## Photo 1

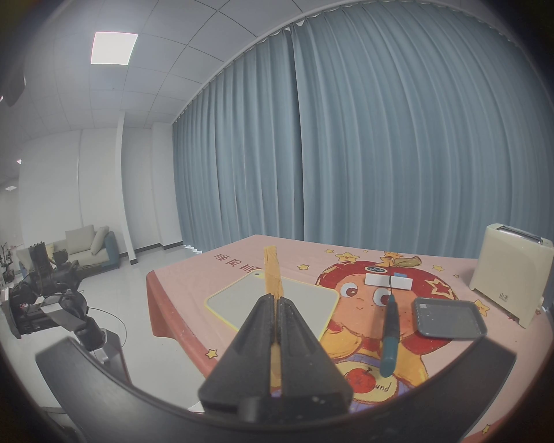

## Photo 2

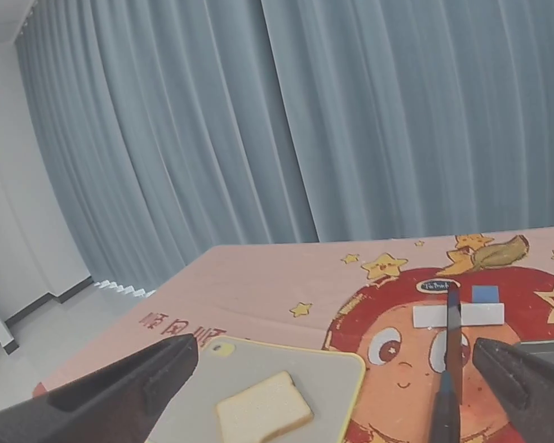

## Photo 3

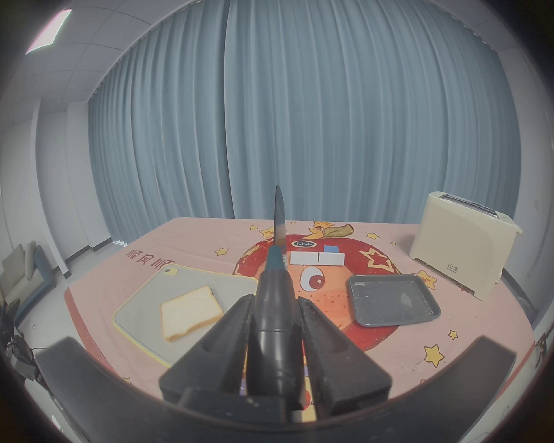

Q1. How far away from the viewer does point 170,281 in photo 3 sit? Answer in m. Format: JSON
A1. {"estimate_m": 0.27}

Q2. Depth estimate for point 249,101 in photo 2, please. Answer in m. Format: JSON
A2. {"estimate_m": 1.16}

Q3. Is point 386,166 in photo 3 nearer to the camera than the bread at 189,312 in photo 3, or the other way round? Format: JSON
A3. {"estimate": "bread at 189,312 in photo 3"}

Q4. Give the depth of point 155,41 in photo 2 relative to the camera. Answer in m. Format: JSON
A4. {"estimate_m": 1.29}

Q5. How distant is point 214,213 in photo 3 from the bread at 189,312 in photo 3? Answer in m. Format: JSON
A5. {"estimate_m": 1.09}

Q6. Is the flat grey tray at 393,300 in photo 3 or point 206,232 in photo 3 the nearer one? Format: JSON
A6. {"estimate": "flat grey tray at 393,300 in photo 3"}

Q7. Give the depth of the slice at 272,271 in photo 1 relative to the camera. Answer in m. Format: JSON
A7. {"estimate_m": 0.11}

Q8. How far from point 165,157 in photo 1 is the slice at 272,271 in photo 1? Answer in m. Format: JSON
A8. {"estimate_m": 3.87}

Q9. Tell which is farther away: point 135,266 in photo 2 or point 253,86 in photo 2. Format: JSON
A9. {"estimate": "point 135,266 in photo 2"}

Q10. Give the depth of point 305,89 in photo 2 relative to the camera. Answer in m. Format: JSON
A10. {"estimate_m": 1.02}

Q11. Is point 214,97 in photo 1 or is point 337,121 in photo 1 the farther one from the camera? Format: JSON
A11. {"estimate": "point 214,97 in photo 1"}

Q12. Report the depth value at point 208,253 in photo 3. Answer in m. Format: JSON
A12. {"estimate_m": 0.37}

